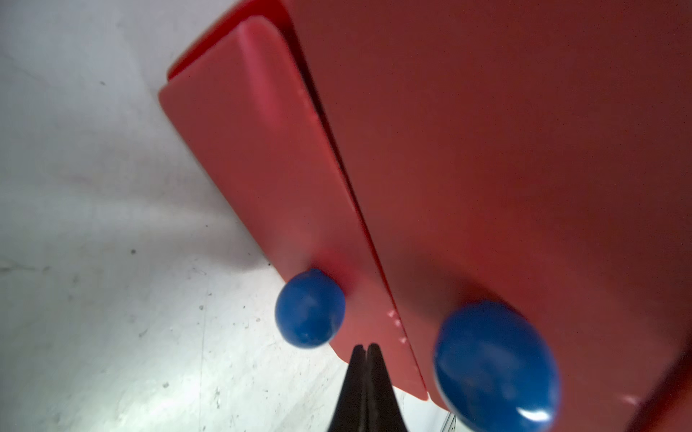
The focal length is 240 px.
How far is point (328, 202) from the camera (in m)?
0.077
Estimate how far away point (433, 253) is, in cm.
6.8
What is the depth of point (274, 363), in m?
0.143
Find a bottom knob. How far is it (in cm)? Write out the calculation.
Position in the image: (310, 308)
Opposite edges: (281, 290), (337, 331)
Size in the image = sqrt((337 - 281)^2 + (331 - 290)^2) = 69 px
Real size ≈ 2.9 cm
Depth = focal length * real size / size in the image = 240 * 2.9 / 69 = 10.1 cm
